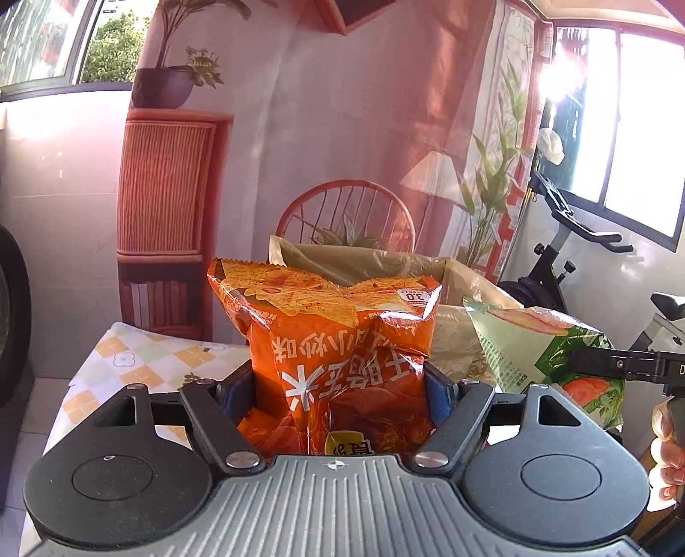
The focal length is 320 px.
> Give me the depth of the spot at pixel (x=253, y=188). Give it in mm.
610 mm
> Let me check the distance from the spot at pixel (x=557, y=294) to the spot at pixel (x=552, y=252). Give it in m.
0.180 m
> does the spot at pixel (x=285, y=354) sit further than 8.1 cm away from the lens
yes
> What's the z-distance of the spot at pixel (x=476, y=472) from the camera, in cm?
5.4 cm
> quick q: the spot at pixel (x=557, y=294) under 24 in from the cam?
no
